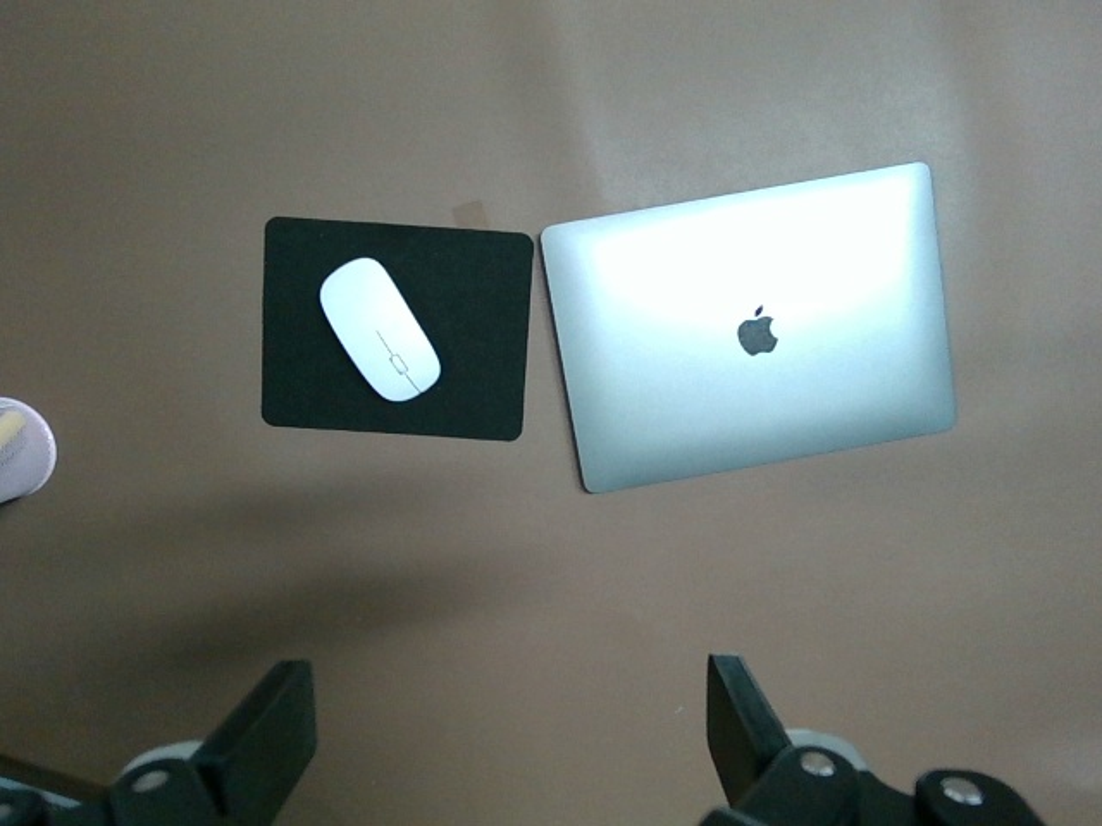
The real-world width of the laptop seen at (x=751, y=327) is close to 21 cm.
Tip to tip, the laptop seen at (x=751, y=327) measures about 30 cm.
